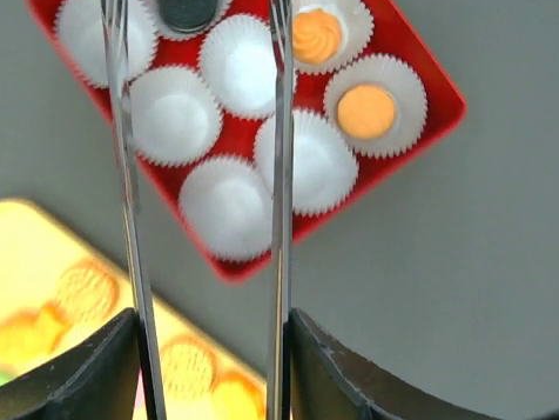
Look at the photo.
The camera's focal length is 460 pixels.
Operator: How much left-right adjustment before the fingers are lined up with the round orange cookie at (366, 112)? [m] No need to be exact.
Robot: Right by 0.11 m
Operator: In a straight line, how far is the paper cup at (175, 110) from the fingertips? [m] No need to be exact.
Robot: 0.23 m
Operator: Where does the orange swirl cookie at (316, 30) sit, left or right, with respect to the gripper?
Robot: Right
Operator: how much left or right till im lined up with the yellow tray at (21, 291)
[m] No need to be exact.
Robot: Left by 0.16 m
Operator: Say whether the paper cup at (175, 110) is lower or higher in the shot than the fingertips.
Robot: Higher
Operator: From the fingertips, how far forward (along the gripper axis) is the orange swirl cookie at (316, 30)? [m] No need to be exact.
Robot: 0.27 m
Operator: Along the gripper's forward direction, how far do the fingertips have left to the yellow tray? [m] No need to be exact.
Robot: 0.13 m
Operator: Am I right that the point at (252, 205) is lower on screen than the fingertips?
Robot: No
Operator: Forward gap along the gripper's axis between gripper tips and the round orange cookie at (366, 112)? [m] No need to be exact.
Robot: 0.22 m
